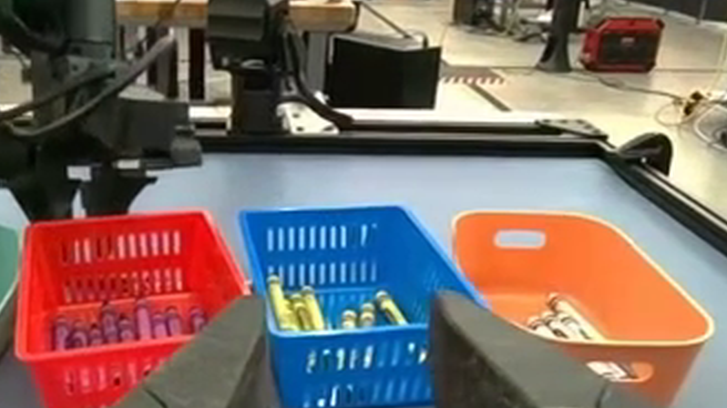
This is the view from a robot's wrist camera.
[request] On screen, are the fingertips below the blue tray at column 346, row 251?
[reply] yes
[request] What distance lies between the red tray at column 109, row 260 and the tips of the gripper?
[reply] 36.5 cm
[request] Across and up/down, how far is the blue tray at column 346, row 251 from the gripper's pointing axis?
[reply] 3.4 cm right; 13.2 cm down
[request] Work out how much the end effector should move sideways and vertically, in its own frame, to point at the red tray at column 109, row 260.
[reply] 11.7 cm left; 12.7 cm down
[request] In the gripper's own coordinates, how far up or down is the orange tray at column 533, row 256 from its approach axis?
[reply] 13.2 cm down
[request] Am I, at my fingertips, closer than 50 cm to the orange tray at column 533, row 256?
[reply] yes
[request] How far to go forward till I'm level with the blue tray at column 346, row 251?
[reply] 34.7 cm
